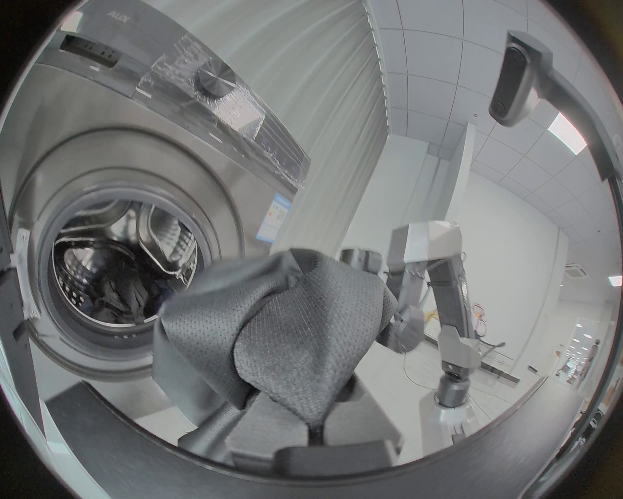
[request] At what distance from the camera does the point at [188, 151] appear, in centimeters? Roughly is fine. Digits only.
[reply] 18
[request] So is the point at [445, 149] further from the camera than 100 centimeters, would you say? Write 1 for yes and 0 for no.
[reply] 1
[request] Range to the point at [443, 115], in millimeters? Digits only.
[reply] 1508
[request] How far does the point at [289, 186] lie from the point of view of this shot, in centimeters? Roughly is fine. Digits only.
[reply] 38
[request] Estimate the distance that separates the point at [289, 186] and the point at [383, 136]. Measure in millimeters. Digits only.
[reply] 2767
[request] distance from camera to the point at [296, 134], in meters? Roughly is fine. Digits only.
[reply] 0.96
